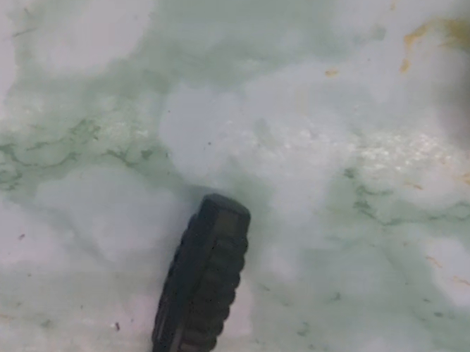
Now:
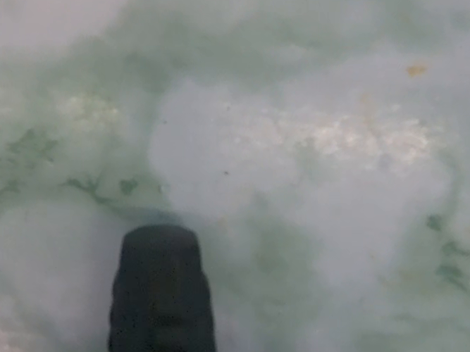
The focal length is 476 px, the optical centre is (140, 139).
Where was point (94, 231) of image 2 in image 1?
[125, 184]
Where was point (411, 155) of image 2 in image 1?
[331, 128]
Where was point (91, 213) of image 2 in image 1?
[122, 172]
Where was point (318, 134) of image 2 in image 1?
[269, 116]
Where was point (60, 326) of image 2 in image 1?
[104, 249]
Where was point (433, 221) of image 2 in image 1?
[348, 172]
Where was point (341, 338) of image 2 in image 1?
[291, 253]
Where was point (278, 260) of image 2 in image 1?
[247, 201]
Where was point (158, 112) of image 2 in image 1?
[165, 105]
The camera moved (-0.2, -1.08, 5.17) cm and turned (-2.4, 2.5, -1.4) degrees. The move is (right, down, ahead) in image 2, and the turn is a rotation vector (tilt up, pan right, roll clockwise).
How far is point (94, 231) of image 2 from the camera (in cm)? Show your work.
Same point in image 1: (125, 184)
Lens distortion: small, but non-square pixels can throw off triangulation
Depth by eye: about 9.6 cm
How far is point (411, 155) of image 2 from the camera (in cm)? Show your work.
Same point in image 1: (331, 128)
Lens distortion: small
Corrected for the turn = (331, 128) rotated by (2.4, -2.5, 1.4) degrees = (308, 113)
Disparity in x = 308 - 411 = -103 px
Pixels from centre = 308 - 140 = 168 px
Depth = (focal length * move right - pixels from centre * move ahead) / disparity = (476 * (-0.2) - 168 * 5.17) / (-103) = (-95.2 - 868.56) / (-103) = -963.76 / (-103) = 9.4 cm
